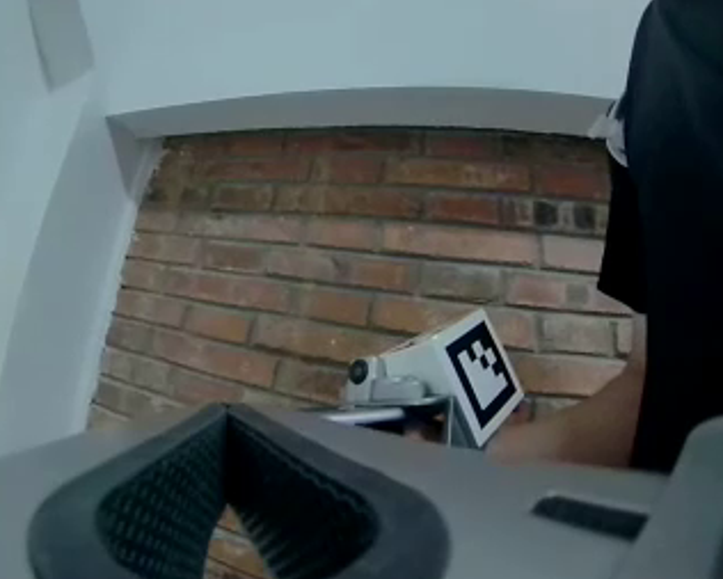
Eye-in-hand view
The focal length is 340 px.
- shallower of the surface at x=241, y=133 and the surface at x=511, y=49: surface at x=511, y=49
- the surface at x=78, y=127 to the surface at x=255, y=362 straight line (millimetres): 497
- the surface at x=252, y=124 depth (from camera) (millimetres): 514
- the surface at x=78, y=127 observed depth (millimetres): 395
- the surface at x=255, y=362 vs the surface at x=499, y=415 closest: surface at x=499, y=415
